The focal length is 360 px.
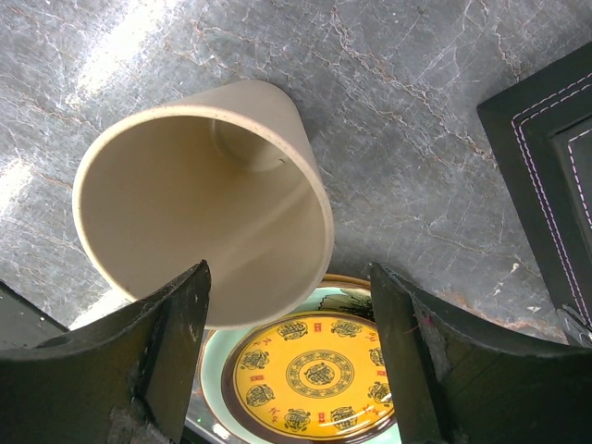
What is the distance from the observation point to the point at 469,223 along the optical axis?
0.26 m

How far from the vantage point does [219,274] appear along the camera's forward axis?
151 millimetres

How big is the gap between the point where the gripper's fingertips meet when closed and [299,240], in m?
0.01

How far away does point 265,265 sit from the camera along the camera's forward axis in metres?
0.15

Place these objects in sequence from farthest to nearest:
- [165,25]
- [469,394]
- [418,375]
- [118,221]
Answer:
1. [165,25]
2. [118,221]
3. [418,375]
4. [469,394]

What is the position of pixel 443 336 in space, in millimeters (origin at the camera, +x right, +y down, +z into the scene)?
(33, 25, 79)

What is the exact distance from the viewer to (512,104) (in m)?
0.20

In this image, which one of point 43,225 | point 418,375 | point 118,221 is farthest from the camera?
point 43,225

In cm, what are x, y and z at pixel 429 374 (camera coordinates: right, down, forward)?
(3.3, 3.6, 8.6)

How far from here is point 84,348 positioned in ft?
0.22

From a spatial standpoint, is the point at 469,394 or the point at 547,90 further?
the point at 547,90

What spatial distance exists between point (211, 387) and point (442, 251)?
8.18 inches

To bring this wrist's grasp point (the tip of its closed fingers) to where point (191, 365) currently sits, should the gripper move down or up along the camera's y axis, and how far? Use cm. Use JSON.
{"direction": "down", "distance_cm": 2.7}

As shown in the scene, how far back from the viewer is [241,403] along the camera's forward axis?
29.7 centimetres

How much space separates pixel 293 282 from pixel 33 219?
23.5cm

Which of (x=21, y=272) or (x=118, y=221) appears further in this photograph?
(x=21, y=272)

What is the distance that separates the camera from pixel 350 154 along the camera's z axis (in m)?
0.24

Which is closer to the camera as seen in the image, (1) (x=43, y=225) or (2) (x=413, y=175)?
(2) (x=413, y=175)

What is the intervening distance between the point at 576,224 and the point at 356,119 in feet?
0.43

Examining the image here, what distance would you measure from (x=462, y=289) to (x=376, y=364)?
91 millimetres

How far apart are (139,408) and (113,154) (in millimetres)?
79

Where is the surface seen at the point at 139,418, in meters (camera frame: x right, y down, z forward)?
(-0.035, 0.045, 0.082)

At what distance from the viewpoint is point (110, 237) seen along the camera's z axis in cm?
12.4

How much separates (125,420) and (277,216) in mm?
122

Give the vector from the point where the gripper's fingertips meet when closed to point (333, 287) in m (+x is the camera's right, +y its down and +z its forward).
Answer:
(0.028, 0.022, 0.093)

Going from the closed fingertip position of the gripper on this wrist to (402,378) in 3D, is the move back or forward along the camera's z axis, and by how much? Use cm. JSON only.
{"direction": "back", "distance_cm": 4.2}

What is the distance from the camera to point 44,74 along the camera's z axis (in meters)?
0.22
